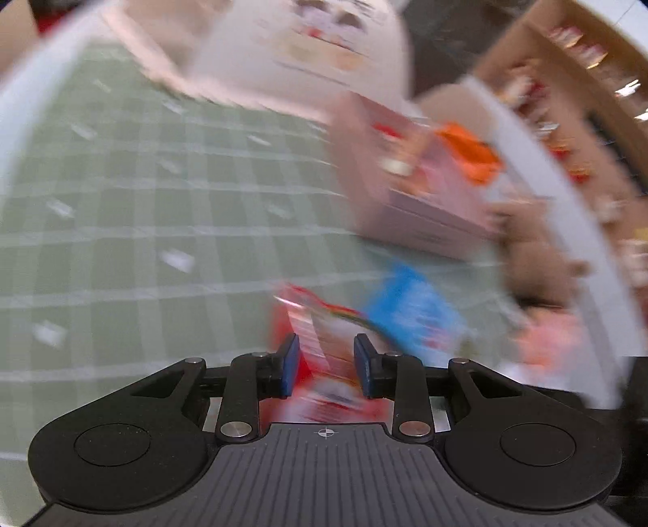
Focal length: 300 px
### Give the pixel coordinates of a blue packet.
(413, 312)

